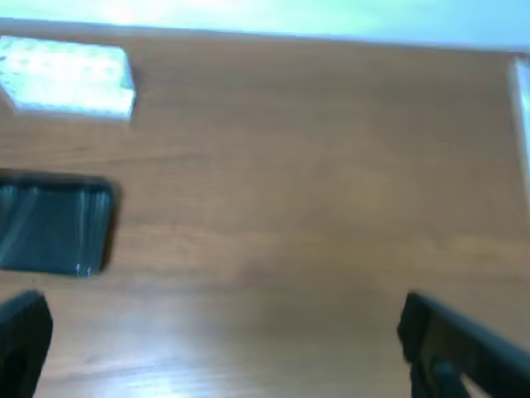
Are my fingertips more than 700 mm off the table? no
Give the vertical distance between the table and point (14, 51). approximately 88 mm
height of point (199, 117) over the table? approximately 0 mm
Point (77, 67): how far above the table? approximately 84 mm
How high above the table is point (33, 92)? approximately 27 mm
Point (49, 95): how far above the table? approximately 24 mm
